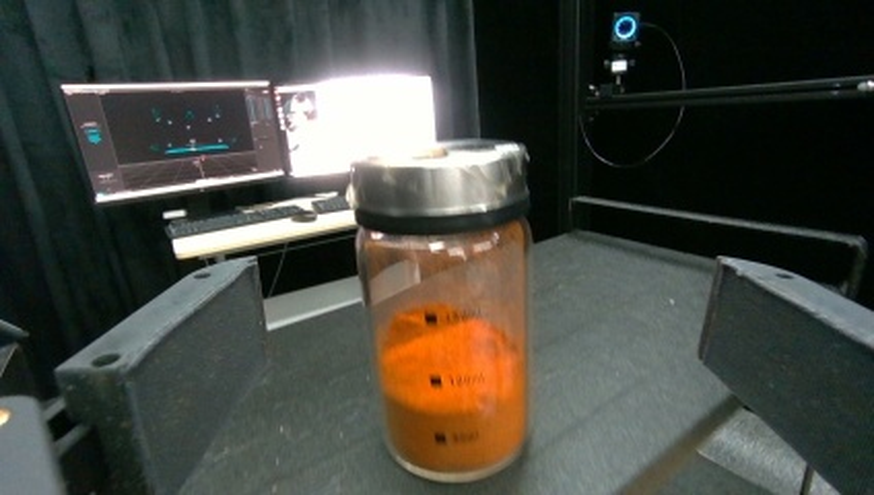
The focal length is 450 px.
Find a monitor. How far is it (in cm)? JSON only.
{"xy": [178, 139], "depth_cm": 156.9}
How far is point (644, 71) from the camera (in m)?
1.274
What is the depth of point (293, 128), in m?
1.791
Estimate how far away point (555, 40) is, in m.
1.322
